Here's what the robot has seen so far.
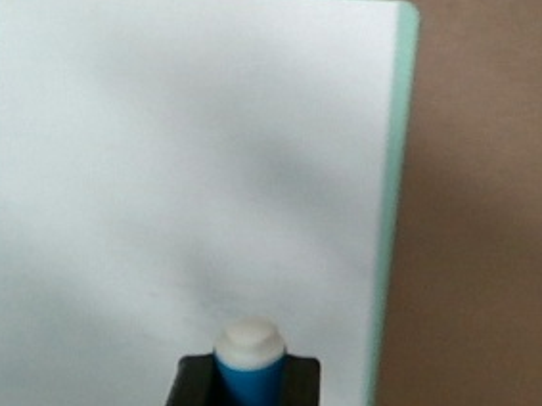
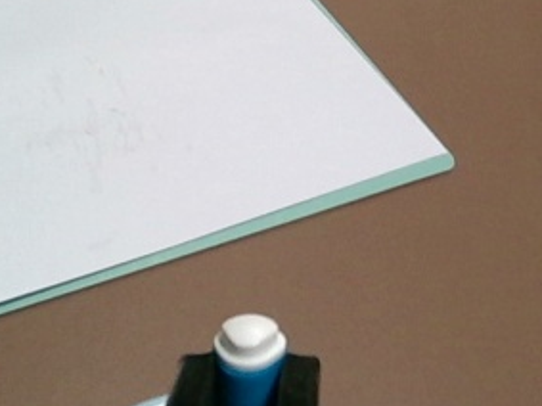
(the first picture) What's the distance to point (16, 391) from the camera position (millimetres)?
428 millimeters
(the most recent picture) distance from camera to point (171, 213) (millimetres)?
352 millimeters
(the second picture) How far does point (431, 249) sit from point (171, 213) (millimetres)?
131 millimeters
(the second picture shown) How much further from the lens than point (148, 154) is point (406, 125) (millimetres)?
60 millimeters
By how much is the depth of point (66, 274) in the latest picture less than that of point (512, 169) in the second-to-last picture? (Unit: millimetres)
58 millimeters
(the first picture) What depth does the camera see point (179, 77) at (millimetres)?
383 millimeters
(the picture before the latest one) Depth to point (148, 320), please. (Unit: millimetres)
411 millimeters
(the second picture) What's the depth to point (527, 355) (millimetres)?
346 millimeters
